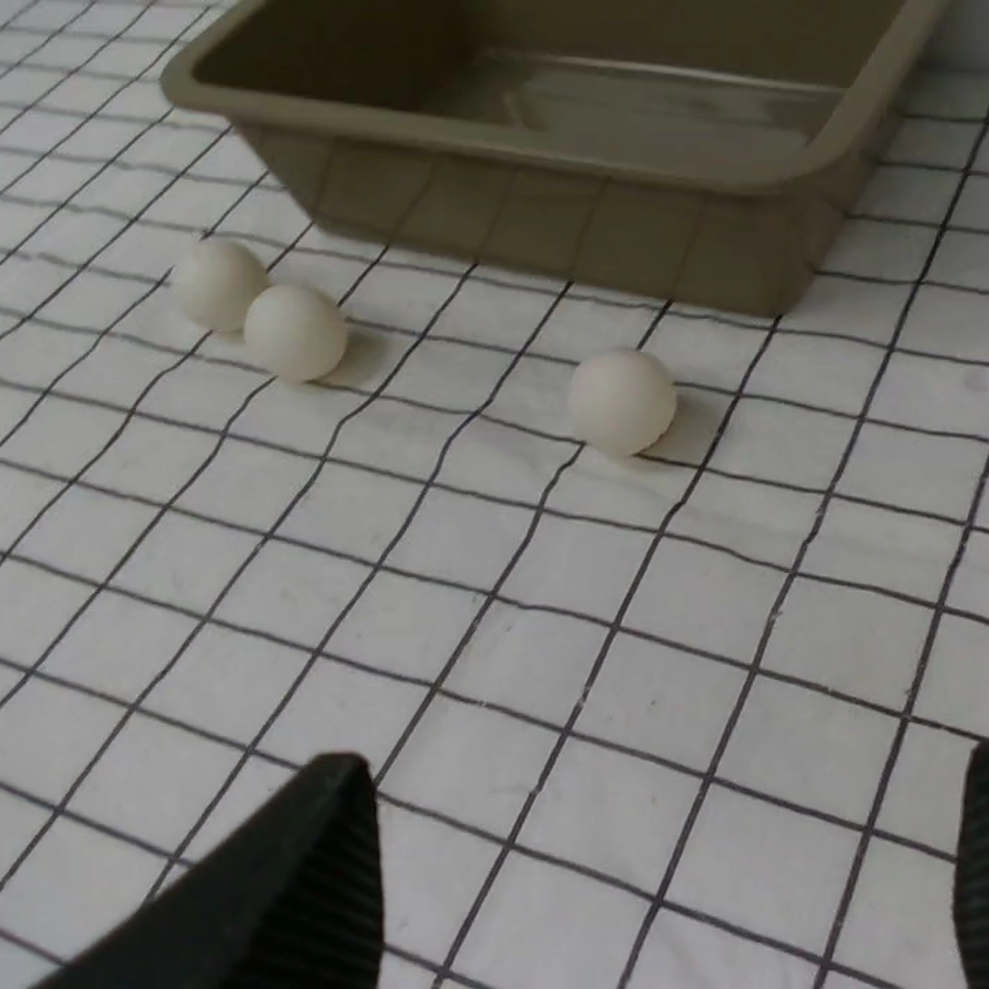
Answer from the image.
<question>Any idea how wide one of the balls is? Report lengths in centimeters.</question>
<answer>About 4 centimetres.</answer>
